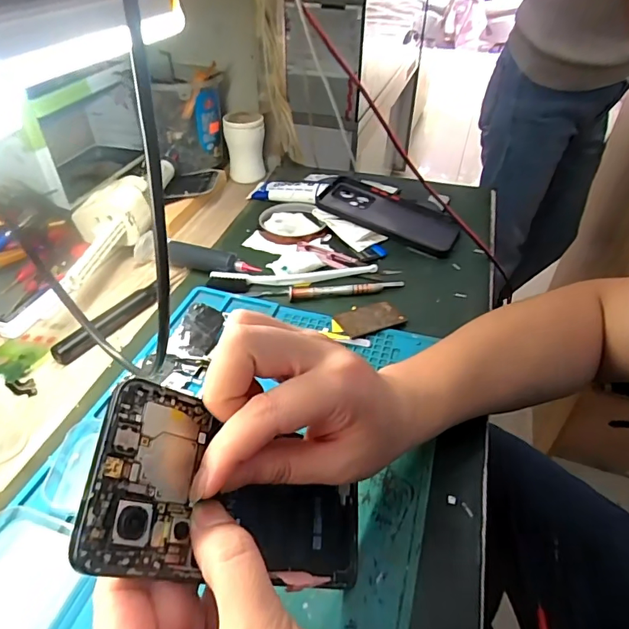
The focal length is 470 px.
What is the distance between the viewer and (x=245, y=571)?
0.571 feet

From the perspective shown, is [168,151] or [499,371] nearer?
[499,371]

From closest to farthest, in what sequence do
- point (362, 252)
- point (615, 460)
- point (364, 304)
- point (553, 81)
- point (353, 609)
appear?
point (353, 609) < point (364, 304) < point (362, 252) < point (553, 81) < point (615, 460)

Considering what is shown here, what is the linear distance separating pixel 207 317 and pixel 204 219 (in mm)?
224

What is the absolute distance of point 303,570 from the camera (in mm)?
229

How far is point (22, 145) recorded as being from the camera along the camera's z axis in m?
0.518

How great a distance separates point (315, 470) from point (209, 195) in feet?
1.498

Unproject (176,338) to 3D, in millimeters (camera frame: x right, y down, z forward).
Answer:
(-117, 20, 400)

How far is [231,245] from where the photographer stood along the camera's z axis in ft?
1.771

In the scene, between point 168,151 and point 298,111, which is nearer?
point 168,151

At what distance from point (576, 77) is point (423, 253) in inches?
22.41

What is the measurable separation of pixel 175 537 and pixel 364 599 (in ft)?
0.416

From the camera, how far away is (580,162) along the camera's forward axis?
1.020 meters

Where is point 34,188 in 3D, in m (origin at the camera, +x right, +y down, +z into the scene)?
(-0.321, -0.144, 0.542)

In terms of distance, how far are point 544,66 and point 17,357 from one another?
882 mm

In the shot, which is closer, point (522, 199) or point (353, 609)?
point (353, 609)

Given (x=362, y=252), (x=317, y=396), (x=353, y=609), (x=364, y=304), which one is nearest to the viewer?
(x=317, y=396)

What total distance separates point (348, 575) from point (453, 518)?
0.260ft

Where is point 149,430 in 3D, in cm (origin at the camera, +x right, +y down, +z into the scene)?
(-7.0, 4.9, 20.0)

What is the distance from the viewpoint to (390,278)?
0.484 metres

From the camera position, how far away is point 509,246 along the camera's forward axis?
3.587ft

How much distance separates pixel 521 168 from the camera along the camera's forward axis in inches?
37.35

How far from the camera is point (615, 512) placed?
20.72 inches
